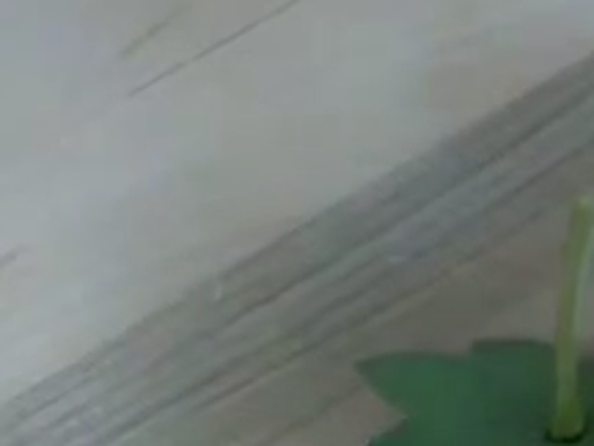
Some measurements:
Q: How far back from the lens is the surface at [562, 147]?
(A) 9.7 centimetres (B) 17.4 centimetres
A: (A)
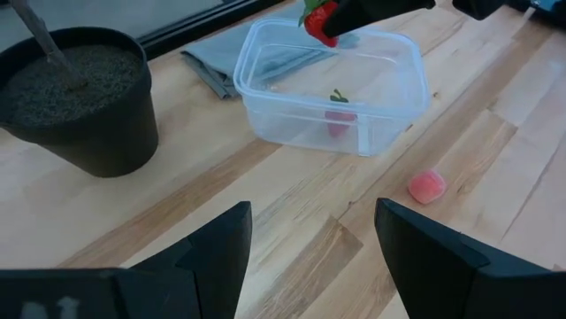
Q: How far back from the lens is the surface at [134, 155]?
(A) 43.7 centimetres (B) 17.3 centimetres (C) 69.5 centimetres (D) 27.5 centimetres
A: (D)
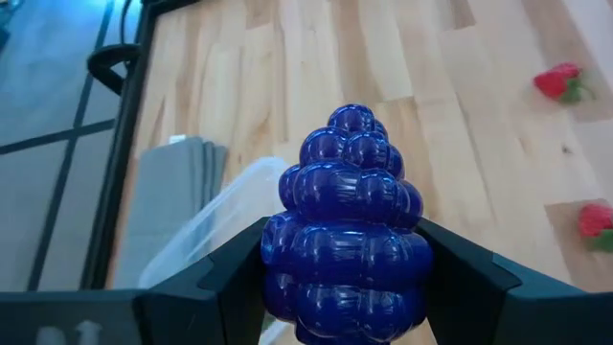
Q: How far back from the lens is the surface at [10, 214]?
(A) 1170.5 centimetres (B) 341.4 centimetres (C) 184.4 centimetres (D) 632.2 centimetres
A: (C)
